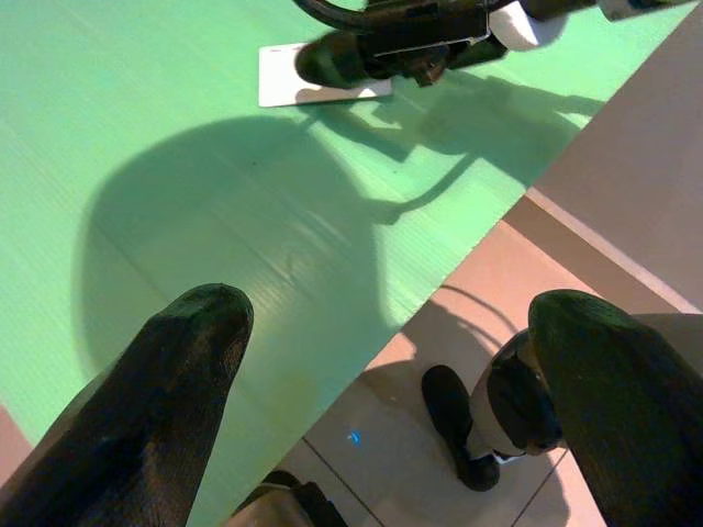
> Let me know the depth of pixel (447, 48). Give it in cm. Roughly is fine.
19 cm.
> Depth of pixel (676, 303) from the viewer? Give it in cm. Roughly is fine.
70 cm.
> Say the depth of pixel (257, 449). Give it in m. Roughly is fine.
0.20 m.
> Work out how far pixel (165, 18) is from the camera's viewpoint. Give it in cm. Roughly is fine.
31 cm.
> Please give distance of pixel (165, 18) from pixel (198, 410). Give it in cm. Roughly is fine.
32 cm.
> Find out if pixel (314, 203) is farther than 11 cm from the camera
Yes.
